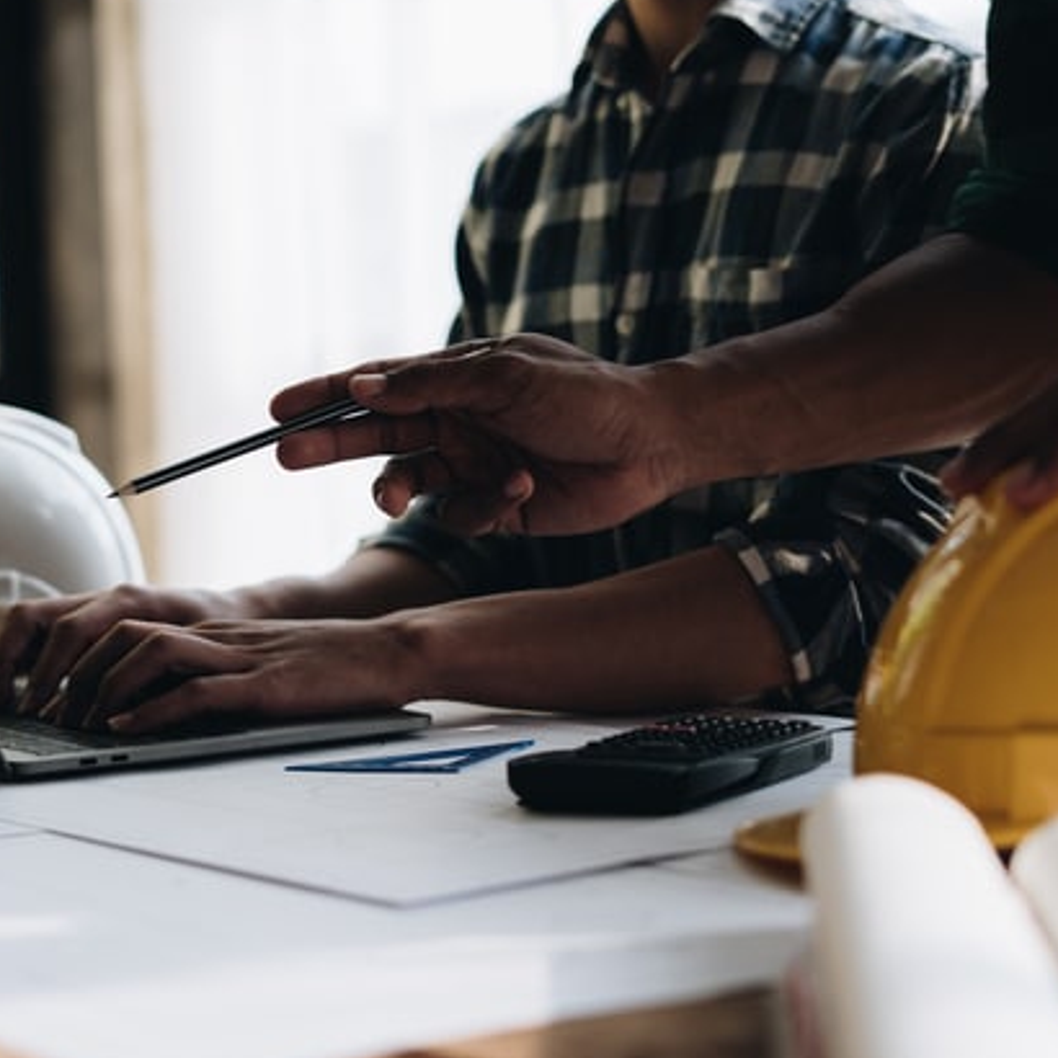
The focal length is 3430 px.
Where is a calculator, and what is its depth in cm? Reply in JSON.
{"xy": [672, 765], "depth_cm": 125.1}
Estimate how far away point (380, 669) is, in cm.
150.6
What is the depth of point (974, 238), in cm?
150.1
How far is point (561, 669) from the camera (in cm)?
154.3
